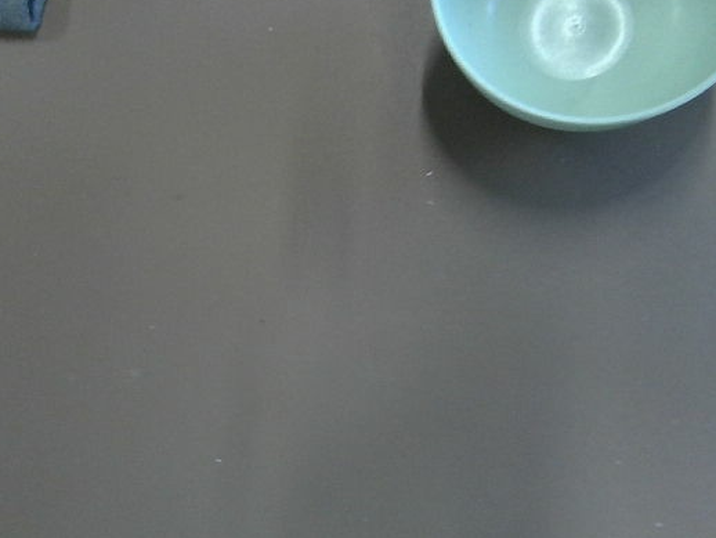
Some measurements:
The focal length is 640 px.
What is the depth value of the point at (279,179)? 331 millimeters.
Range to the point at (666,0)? 284 millimeters.
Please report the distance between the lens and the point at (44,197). 356 millimeters.
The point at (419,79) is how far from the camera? 321 millimeters.
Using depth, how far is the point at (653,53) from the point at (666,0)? 25 millimeters.
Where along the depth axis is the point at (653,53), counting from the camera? 286 millimeters.
